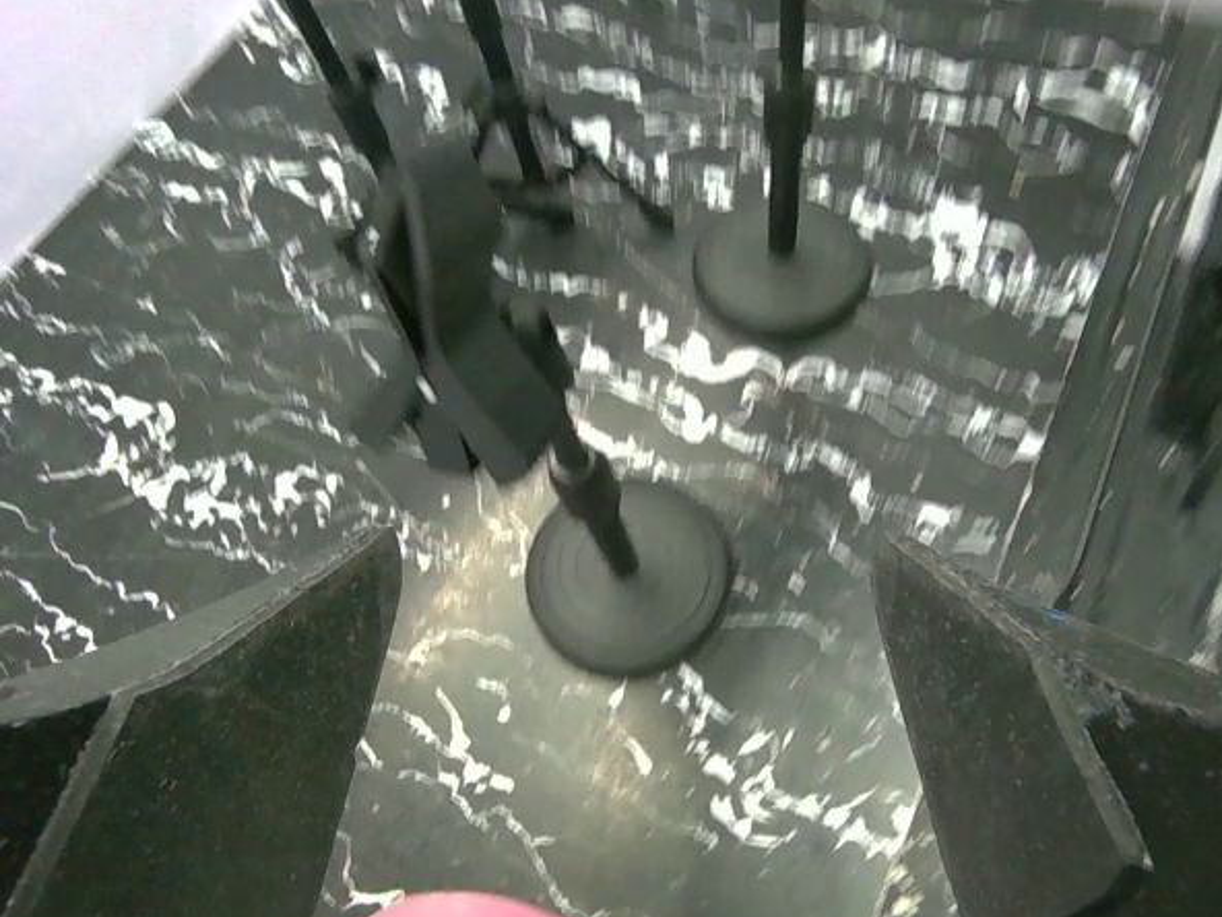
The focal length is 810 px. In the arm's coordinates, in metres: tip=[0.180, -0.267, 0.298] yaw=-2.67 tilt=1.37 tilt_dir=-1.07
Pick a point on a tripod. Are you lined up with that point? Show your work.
Tripod: at (502, 104)
Spot straight below the gripper: (699, 756)
Offset right in the picture ≈ -0.101 m
Offset up in the picture ≈ 0.345 m
Picture right, in the arm's axes = (cos(yaw), sin(yaw)) = (cos(-2.67), sin(-2.67)) = (-0.891, -0.454)
Picture up, in the arm's axes = (-sin(yaw), cos(yaw)) = (0.454, -0.891)
Move = offset right × picture right + offset up × picture up = -0.101 × (-0.891, -0.454) + 0.345 × (0.454, -0.891) = (0.247, -0.262) m
New position = tip + move = (0.180, -0.267) + (0.247, -0.262) = (0.427, -0.529) m
Length of the move = √(0.247² + (-0.262)²) = 0.360 m
Lined up (within 0.02 m)? 0.360 ≥ 0.02, so no
